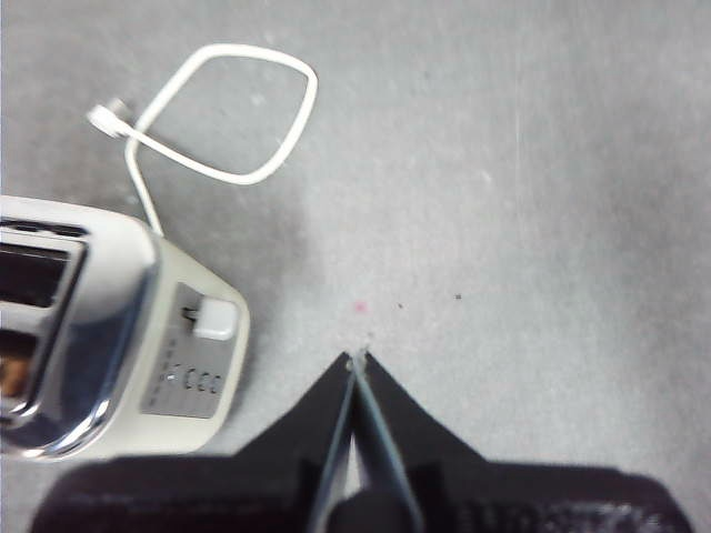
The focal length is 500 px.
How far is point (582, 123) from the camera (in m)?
0.48
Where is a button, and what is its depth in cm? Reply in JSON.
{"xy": [212, 320], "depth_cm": 31.5}
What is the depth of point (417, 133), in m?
0.50
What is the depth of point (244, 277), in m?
0.48
